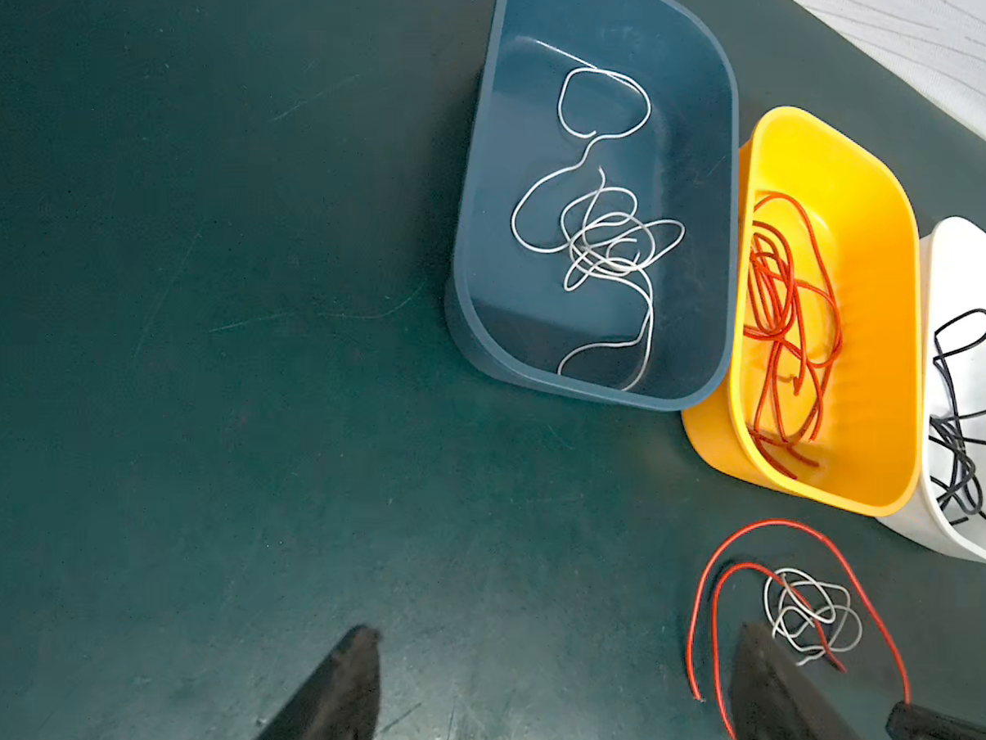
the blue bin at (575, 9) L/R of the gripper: right
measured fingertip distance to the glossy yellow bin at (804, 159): 40.6 centimetres
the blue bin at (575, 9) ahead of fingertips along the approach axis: 33.5 centimetres
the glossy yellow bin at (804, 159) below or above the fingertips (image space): above
